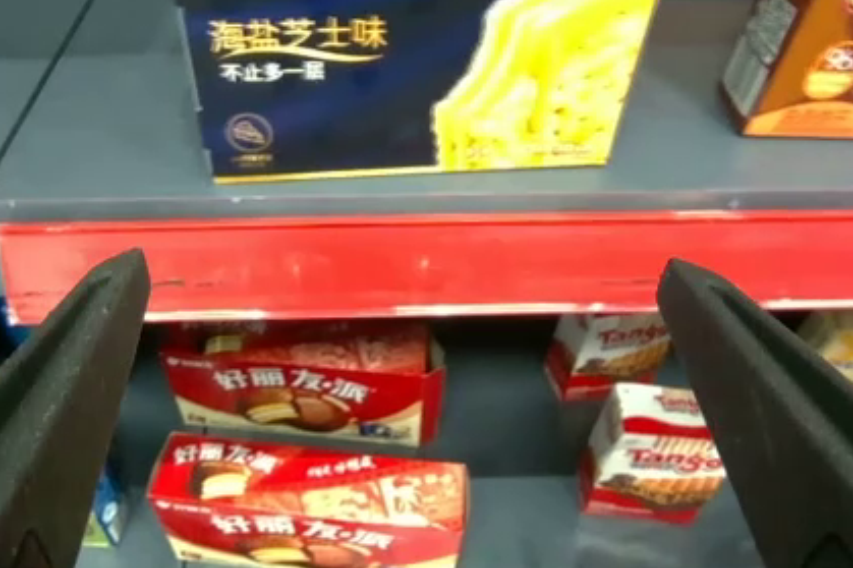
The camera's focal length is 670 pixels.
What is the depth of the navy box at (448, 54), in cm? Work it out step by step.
Actual size ~ 16.1 cm
Opposite edges: (188, 54), (640, 54)
Size in pixels = 640 - 188 = 452 px
Depth = focal length * actual size / size in pixels = 670 * 16.1 / 452 = 23.9 cm
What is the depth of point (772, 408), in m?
0.088
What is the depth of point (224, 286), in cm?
27.2
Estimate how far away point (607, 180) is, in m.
0.268
